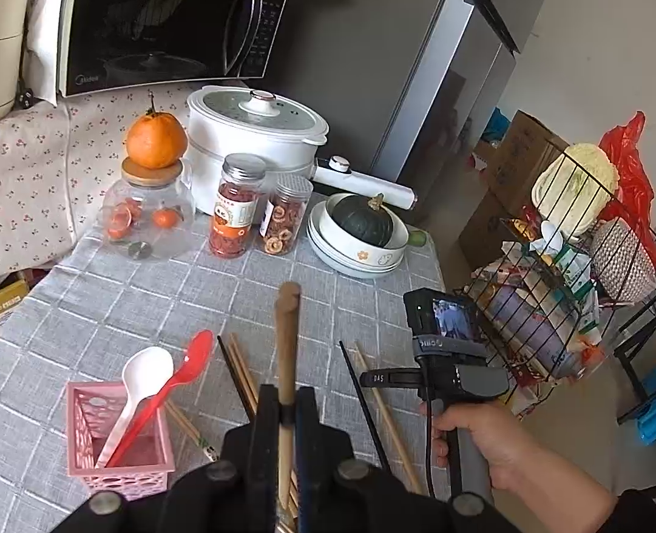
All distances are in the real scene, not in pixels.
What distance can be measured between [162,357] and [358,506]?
20.2 cm

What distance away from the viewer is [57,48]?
367mm

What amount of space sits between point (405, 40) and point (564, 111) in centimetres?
255.2

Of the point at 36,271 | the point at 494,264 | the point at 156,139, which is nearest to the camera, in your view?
the point at 156,139

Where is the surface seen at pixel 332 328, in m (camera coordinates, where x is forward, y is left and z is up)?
(0.507, -0.006, -0.084)

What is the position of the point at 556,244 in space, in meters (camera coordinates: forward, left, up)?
(0.575, -0.409, 0.048)

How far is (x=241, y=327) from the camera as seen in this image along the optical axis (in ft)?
1.476

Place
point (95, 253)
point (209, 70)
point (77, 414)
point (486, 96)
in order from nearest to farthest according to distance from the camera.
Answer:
point (77, 414), point (95, 253), point (209, 70), point (486, 96)

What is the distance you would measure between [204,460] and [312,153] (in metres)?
0.472

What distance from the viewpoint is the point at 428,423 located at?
1.068 feet

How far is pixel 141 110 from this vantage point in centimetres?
59.4

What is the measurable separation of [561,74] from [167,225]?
3.161 metres

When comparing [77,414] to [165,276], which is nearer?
[77,414]

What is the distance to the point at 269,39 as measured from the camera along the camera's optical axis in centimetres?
68.2

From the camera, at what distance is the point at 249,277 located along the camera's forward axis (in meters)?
0.523

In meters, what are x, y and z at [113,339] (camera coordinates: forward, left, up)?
(0.366, 0.242, -0.079)

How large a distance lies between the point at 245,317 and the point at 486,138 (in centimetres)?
267.7

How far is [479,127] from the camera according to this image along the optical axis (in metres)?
1.321

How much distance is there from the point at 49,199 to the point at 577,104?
331.2 cm

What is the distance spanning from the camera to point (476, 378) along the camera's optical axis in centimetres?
30.7

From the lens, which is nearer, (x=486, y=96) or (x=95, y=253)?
(x=95, y=253)

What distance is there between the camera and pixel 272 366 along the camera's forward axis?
0.426 m

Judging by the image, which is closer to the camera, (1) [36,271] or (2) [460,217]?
(1) [36,271]
